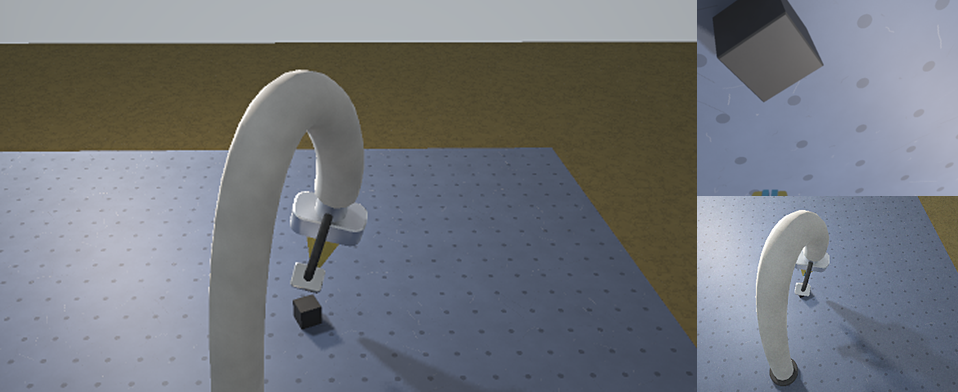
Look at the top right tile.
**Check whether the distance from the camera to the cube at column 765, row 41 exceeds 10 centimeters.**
Yes

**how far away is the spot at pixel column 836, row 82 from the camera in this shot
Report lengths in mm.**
Roughly 241 millimeters from the viewpoint.

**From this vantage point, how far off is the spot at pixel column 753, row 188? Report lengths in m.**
Close to 0.300 meters.

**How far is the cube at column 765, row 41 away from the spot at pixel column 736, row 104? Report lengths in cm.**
Roughly 8.5 centimeters.

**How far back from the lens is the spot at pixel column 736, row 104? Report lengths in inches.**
Estimated at 8.9 inches.

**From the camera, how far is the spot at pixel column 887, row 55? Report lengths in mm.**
Close to 238 millimeters.

